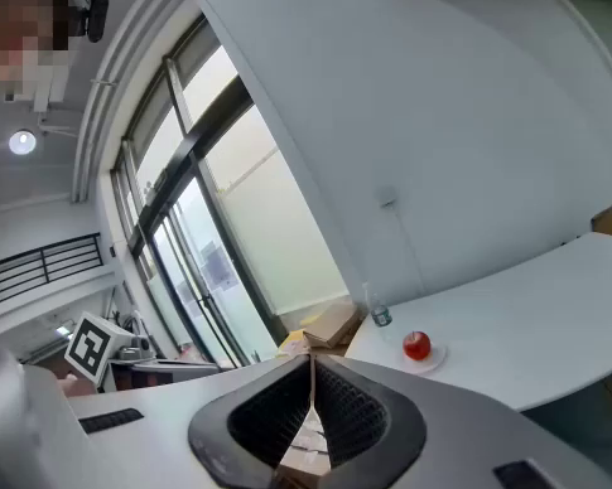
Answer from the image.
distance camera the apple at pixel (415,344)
It's about 41.5 cm away.
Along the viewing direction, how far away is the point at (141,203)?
216.3 cm, roughly.
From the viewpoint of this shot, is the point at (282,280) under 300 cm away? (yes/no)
yes
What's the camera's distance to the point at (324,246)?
Roughly 127.0 cm.
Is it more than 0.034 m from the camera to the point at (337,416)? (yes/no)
yes
